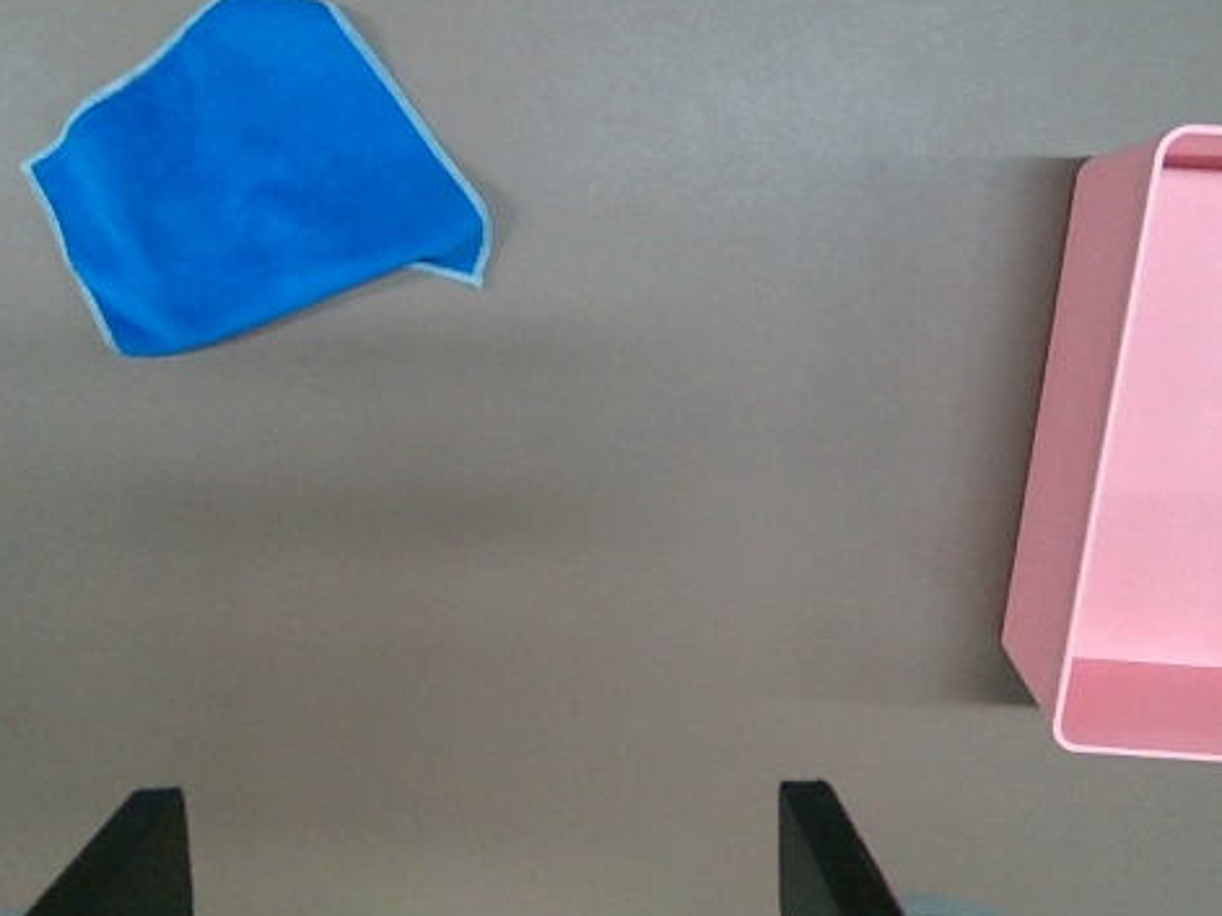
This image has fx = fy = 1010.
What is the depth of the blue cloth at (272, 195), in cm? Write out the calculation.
Real size: about 22.9 cm
Edge pixels: (99, 323), (404, 99)
Size in the image = sqrt((404 - 99)^2 + (323 - 99)^2) = 378 px
Distance = focal length * real size / size in the image = 1010 * 22.9 / 378 = 61.2 cm
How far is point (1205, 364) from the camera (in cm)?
57.8
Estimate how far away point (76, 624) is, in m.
0.661
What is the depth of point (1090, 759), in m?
0.638
